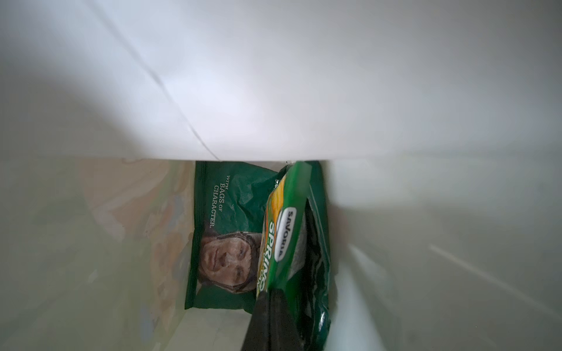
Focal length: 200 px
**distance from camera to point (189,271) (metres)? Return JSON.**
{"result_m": 0.235}

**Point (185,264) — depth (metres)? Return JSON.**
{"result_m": 0.227}

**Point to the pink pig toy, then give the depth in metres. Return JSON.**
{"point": null, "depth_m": null}

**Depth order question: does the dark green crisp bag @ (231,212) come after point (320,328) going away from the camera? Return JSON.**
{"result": true}

